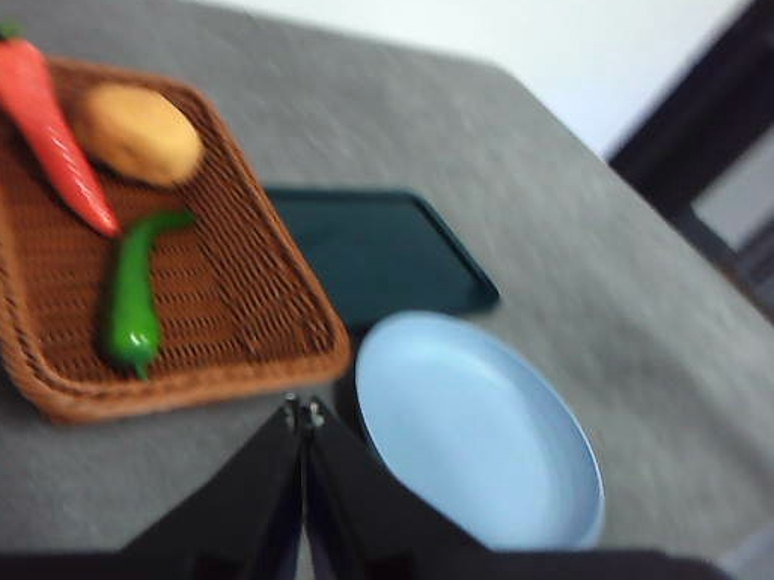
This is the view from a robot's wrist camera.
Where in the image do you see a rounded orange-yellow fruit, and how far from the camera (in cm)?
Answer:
(143, 131), 46.8 centimetres
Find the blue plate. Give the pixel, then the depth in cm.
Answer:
(473, 434), 50.3 centimetres
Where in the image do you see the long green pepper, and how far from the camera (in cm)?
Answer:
(134, 305), 38.5 centimetres
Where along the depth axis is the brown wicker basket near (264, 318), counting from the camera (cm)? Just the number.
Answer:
44.5
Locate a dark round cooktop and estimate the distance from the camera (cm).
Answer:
No dark round cooktop in this image.
